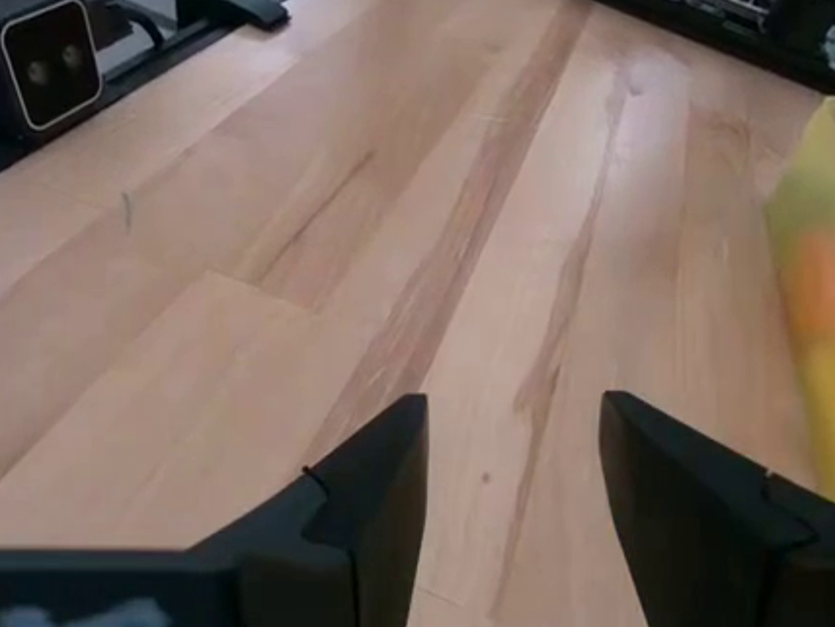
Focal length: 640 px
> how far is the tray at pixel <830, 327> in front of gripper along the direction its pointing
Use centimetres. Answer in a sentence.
The tray at pixel <830, 327> lies ahead of the gripper tips, along the gripper axis, by 15.8 centimetres.
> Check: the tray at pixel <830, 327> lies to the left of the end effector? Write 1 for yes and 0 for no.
0
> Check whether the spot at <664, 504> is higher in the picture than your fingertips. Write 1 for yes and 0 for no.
0.
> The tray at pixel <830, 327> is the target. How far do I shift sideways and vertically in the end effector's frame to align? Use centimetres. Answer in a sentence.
To line the gripper up with the tray at pixel <830, 327> in its own frame, it should move 15.3 centimetres right and 4.7 centimetres down.
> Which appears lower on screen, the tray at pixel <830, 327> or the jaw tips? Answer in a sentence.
The jaw tips are lower in the picture.
